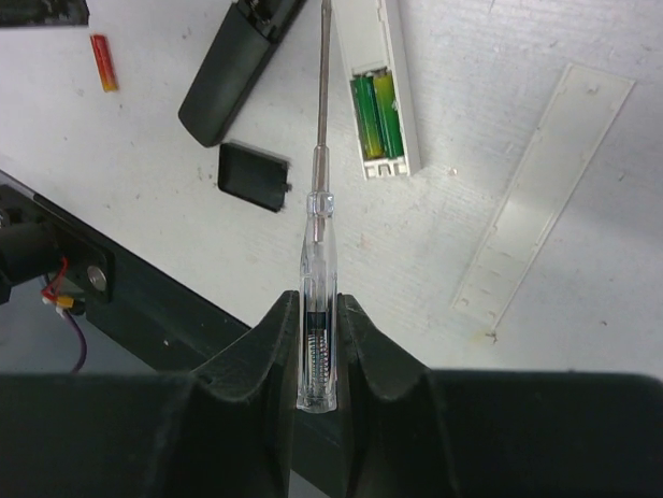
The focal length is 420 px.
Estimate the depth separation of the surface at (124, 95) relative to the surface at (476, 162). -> 4.5 inches
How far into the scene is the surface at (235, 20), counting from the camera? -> 10.2 inches
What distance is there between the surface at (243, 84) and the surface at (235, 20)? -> 1.5 inches
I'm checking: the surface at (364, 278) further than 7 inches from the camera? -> yes
